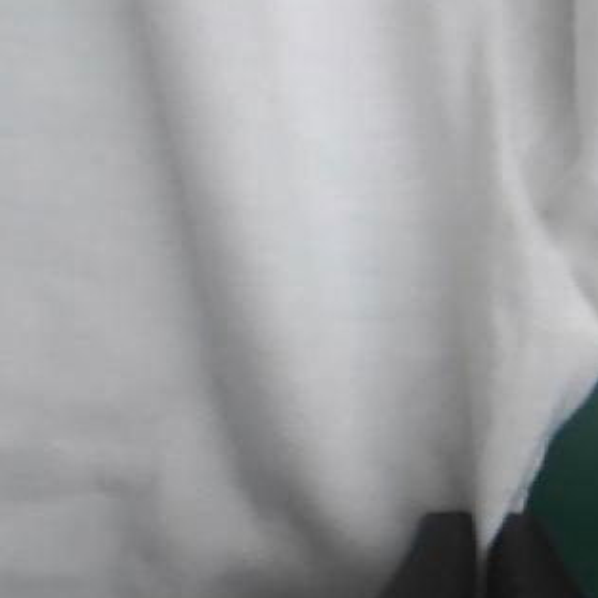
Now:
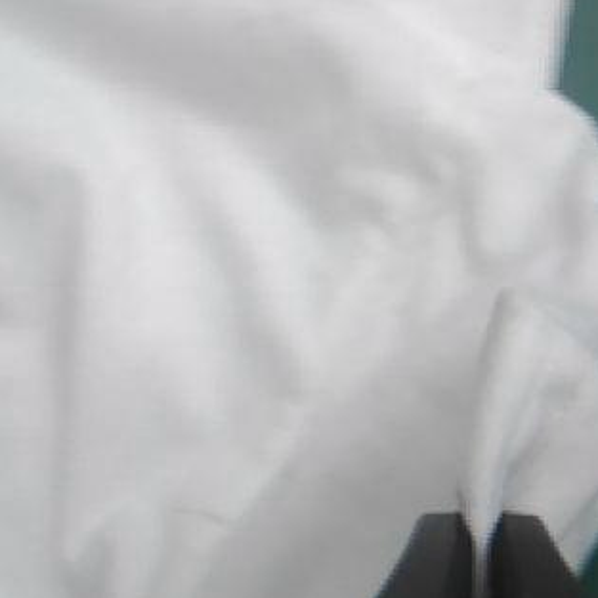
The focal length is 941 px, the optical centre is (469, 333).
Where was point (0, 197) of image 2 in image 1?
out of view
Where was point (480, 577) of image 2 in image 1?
on the gripper
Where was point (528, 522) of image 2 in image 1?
on the gripper
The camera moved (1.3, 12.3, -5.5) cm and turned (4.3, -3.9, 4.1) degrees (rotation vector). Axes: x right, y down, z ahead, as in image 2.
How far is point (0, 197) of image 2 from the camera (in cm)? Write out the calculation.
Match in image 1: out of view, so can't triangulate
Depth ≈ 20.2 cm
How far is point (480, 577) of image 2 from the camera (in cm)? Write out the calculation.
Match in image 1: it moves with the camera, so can't triangulate
Depth ≈ 10.7 cm
